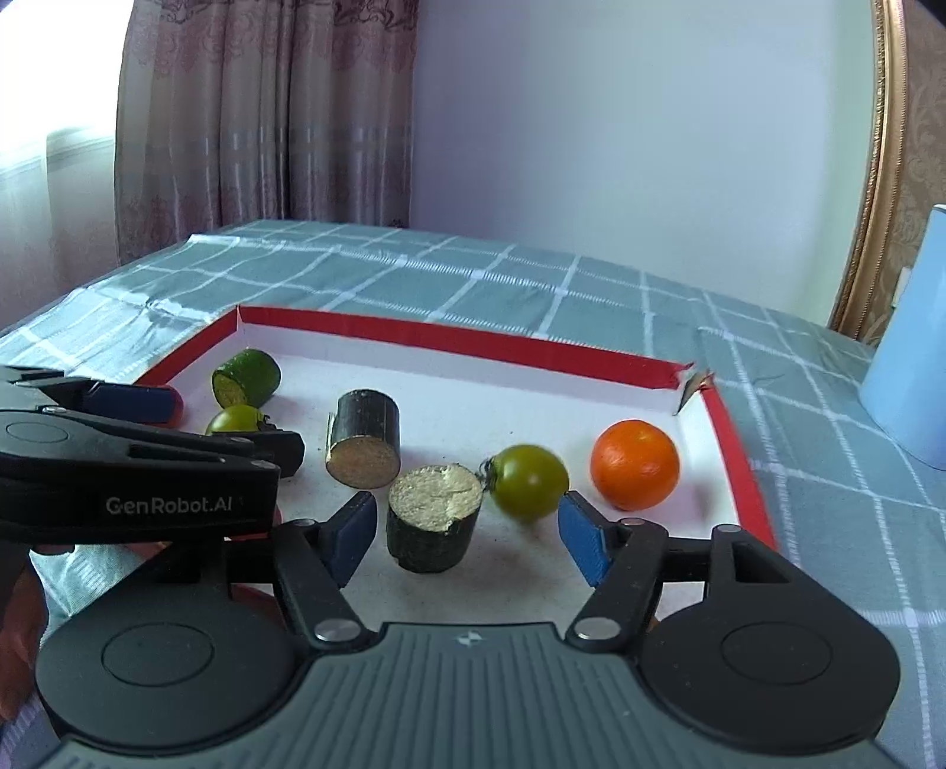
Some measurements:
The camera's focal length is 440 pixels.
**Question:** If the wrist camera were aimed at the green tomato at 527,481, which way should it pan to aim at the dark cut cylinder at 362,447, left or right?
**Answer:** left

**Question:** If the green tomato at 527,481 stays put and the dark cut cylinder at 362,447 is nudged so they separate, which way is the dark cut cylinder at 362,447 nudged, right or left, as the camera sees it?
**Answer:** left

